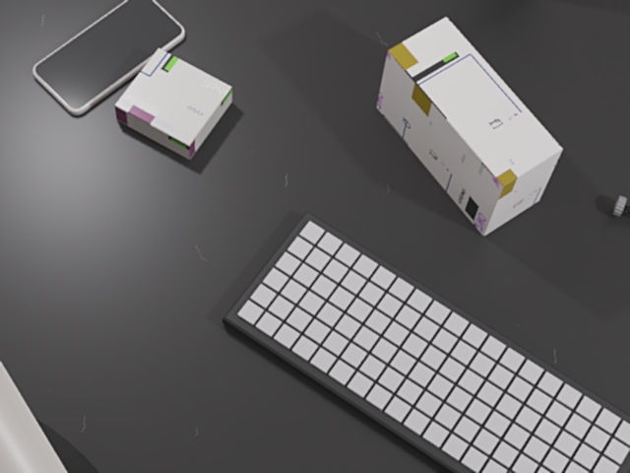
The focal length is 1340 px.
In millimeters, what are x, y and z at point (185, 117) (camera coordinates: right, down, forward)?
(-119, -109, 1230)

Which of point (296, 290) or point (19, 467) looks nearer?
point (19, 467)

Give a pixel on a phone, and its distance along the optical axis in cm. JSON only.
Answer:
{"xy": [107, 53], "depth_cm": 127.8}

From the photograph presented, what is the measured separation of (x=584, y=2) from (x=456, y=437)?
48.8cm

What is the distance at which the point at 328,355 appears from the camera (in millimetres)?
1148

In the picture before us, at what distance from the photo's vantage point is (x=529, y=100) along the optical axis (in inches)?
50.99

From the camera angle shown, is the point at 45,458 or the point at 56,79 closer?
the point at 45,458

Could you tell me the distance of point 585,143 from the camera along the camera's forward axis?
1278 millimetres

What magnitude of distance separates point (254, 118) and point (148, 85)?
10.4 centimetres

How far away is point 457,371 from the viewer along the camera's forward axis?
1149mm

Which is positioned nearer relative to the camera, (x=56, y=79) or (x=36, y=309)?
(x=36, y=309)

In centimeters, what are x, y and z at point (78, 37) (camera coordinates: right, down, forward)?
(-22.7, -19.0, 128.4)

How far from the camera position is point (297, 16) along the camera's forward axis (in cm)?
132.1

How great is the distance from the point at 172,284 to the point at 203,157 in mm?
132

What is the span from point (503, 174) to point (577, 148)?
0.528 feet

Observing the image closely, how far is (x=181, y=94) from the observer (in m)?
1.241

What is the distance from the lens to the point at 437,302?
1.180 metres

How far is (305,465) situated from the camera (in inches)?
44.15
